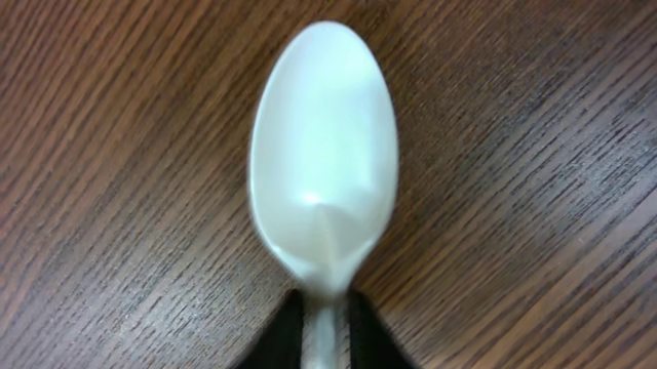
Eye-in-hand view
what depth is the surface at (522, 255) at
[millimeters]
91 millimeters
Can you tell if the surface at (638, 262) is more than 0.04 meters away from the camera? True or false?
true
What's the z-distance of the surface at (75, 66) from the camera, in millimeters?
94 millimeters
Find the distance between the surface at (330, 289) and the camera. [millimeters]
95 millimeters
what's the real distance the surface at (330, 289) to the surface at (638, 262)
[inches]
3.3 inches
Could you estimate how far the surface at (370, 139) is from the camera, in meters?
0.087 meters
